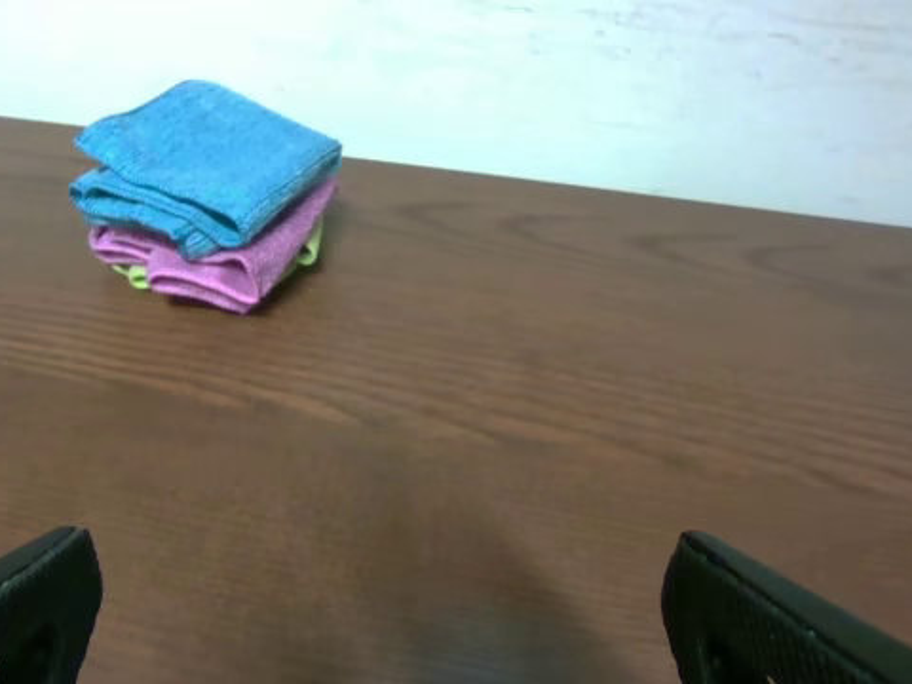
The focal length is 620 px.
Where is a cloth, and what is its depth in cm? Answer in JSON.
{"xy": [209, 160], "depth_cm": 37.8}
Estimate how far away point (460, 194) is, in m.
0.560
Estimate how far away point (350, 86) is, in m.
0.590
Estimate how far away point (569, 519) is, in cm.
29.0
